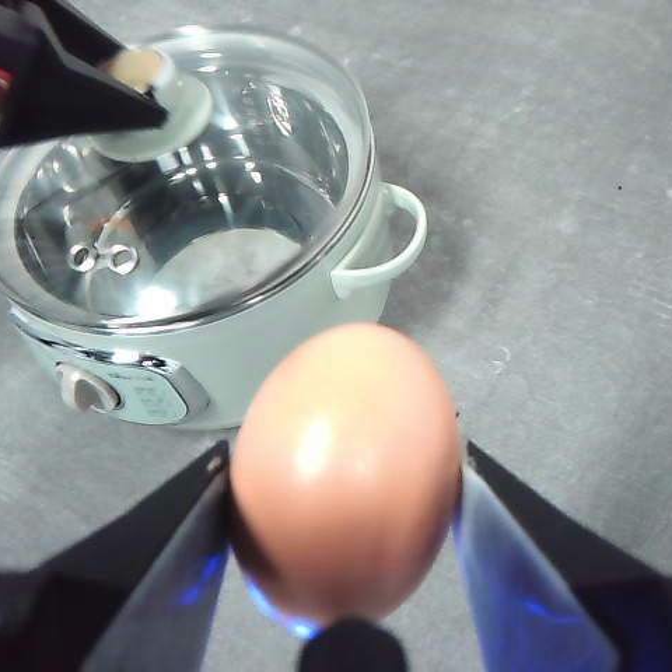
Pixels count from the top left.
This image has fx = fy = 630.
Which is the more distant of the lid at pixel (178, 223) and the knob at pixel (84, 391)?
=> lid
